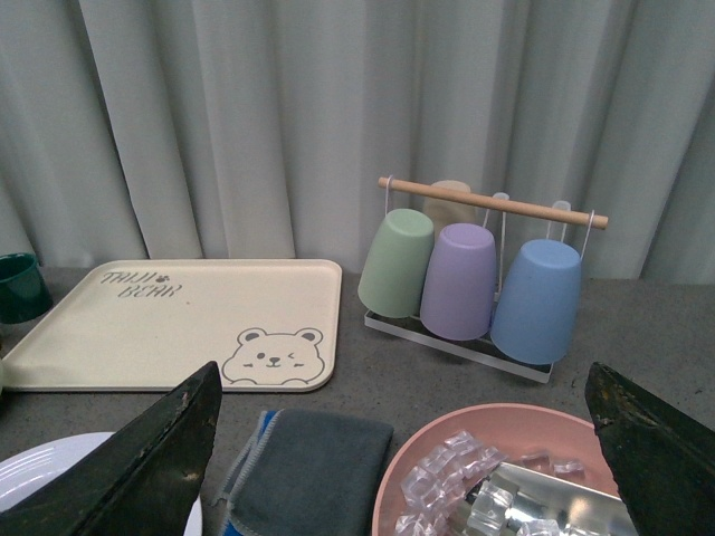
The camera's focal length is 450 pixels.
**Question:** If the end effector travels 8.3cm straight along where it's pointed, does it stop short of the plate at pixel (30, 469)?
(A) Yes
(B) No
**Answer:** (A) Yes

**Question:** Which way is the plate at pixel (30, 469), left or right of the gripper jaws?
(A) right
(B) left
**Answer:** (B) left

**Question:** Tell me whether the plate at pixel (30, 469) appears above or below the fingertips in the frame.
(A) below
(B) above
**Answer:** (A) below

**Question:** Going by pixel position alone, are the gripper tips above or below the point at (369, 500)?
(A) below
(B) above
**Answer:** (B) above

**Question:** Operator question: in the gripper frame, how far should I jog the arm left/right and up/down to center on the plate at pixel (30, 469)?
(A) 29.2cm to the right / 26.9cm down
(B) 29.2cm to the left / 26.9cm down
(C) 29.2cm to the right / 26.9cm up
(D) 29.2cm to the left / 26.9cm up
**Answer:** (B) 29.2cm to the left / 26.9cm down

